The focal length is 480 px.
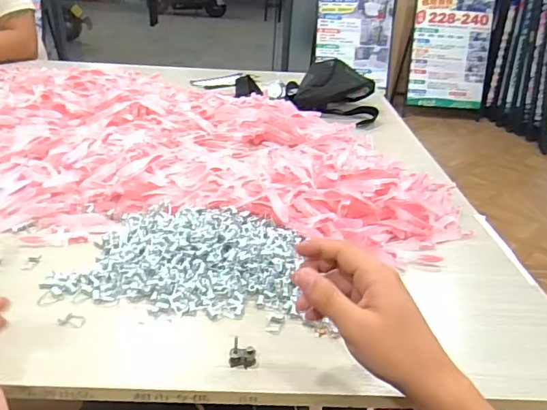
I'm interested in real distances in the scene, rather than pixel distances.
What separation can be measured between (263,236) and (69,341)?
23.4cm

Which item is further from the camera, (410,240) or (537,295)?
(410,240)

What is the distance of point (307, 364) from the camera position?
17.20 inches

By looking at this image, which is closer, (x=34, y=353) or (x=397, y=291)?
(x=397, y=291)

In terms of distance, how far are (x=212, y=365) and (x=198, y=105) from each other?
628 mm

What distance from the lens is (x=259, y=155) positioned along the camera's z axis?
0.85 meters

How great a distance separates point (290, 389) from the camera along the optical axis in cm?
41.2

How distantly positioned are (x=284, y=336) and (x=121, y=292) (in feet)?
0.57

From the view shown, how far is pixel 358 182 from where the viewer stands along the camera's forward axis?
25.03 inches

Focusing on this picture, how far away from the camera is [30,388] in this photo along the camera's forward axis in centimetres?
39.8

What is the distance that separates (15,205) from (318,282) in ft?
1.49

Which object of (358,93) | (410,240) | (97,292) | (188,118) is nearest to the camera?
(97,292)

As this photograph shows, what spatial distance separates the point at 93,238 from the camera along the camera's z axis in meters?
0.59

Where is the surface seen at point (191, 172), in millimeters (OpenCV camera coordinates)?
(-117, -46, 685)

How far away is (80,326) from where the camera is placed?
1.501 ft

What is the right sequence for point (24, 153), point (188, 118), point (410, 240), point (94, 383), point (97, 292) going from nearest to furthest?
1. point (94, 383)
2. point (97, 292)
3. point (410, 240)
4. point (24, 153)
5. point (188, 118)

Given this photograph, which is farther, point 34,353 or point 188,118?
point 188,118

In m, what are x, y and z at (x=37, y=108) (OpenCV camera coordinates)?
(-0.408, -0.167, 0.835)

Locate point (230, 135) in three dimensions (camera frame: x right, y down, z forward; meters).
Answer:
(-0.079, -0.127, 0.876)

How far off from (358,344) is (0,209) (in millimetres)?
501

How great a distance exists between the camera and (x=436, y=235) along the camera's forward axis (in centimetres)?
65.3

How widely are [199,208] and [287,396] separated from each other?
0.28 m

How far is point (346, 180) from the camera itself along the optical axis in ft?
2.10
